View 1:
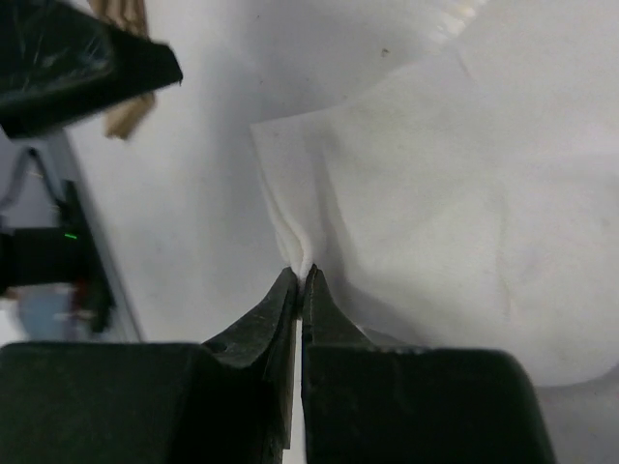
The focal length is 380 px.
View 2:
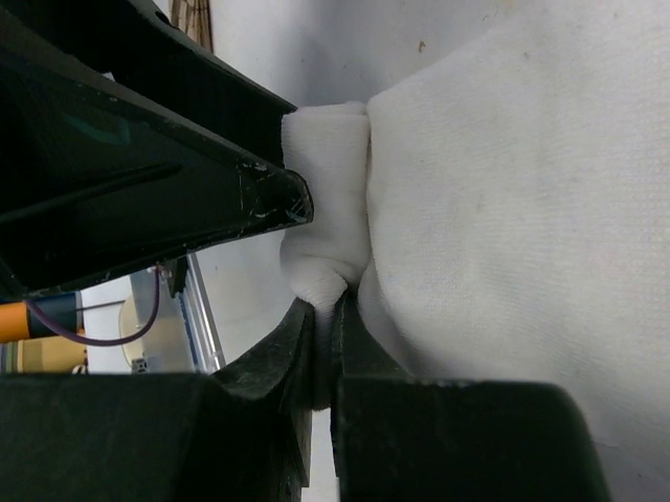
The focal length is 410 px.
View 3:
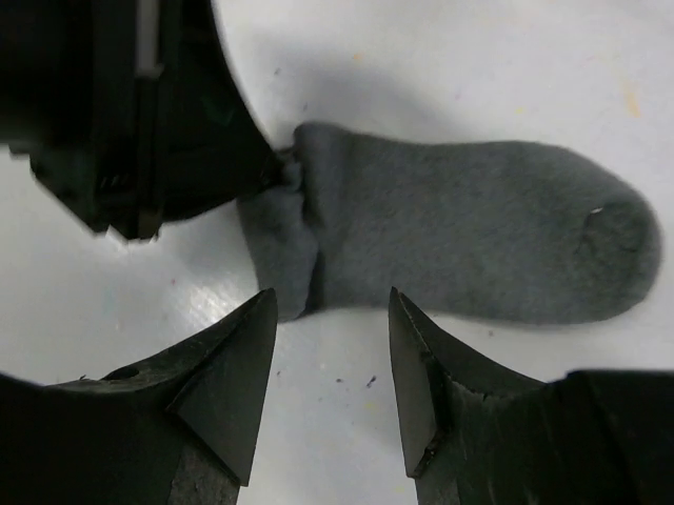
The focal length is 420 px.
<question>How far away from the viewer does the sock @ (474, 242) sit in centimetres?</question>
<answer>20.4 centimeters or so.</answer>
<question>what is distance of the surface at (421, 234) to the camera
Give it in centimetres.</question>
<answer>It's 20.7 centimeters away.</answer>
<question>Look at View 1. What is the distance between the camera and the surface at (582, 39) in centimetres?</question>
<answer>About 9.5 centimeters from the camera.</answer>
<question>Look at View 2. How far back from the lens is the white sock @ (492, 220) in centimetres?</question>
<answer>Around 10.1 centimeters.</answer>
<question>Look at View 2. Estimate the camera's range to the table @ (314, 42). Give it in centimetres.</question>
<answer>Looks like 17.0 centimeters.</answer>
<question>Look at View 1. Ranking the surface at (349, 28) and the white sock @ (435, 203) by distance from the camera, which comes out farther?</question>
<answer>The farther one is the surface at (349, 28).</answer>
